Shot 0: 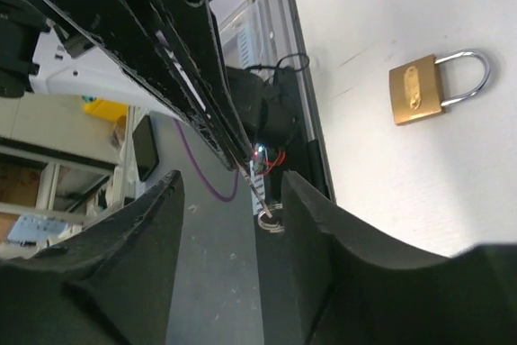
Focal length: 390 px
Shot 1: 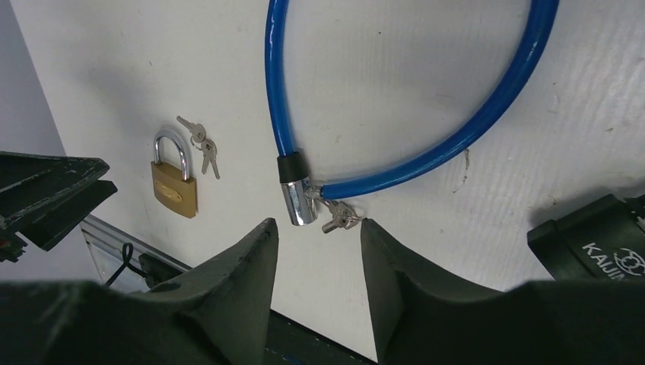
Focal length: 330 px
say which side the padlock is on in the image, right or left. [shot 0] right
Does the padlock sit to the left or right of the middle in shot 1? left
